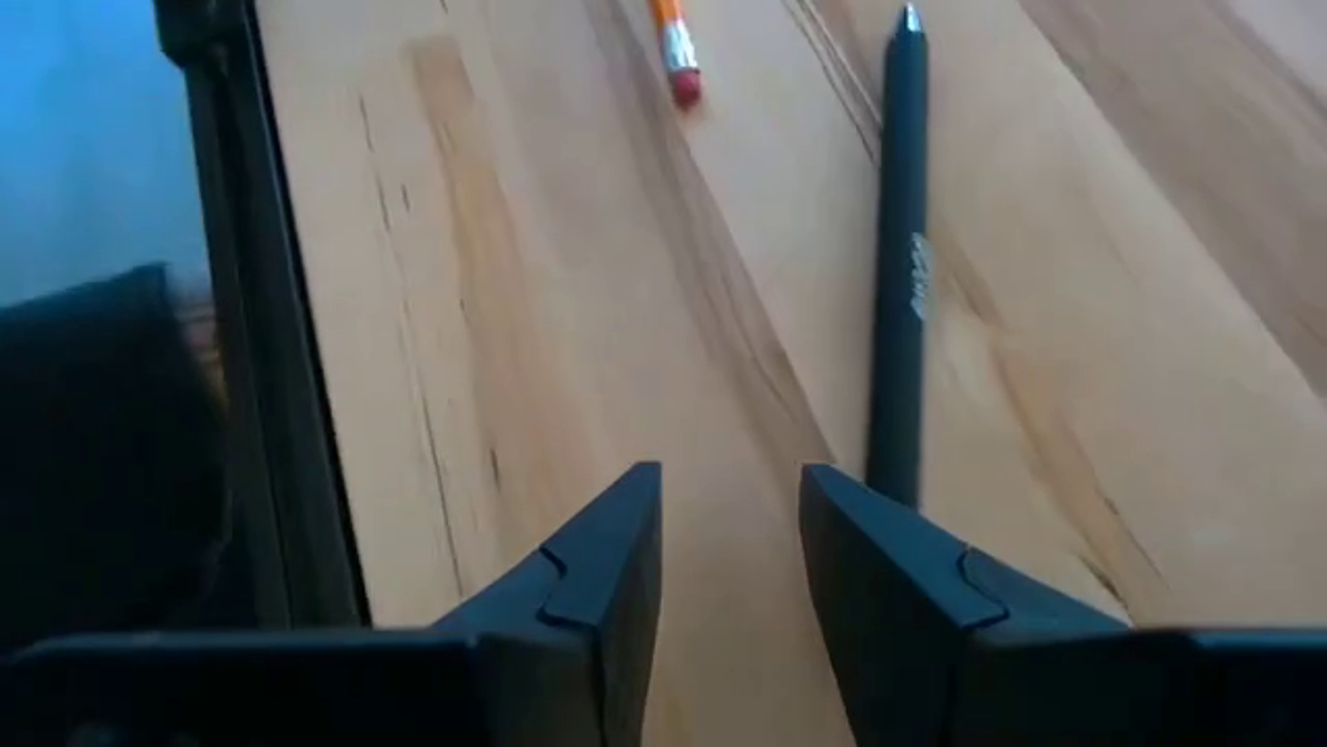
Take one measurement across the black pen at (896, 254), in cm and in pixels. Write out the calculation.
True size ≈ 1.0 cm
Opposite edges: (878, 253), (929, 256)
Size in pixels = √((929 - 878)² + (256 - 253)²) = 51 px
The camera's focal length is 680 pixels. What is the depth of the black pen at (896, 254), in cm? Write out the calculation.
Distance from the camera = focal length · true size / size in pixels = 680 · 1.0 / 51 = 13.3 cm
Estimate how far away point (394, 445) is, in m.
0.141
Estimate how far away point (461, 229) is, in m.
0.157
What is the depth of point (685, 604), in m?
0.124
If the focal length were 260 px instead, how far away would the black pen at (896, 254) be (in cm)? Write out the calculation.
Distance from the camera = focal length · true size / size in pixels = 260 · 1.0 / 51 = 5.1 cm
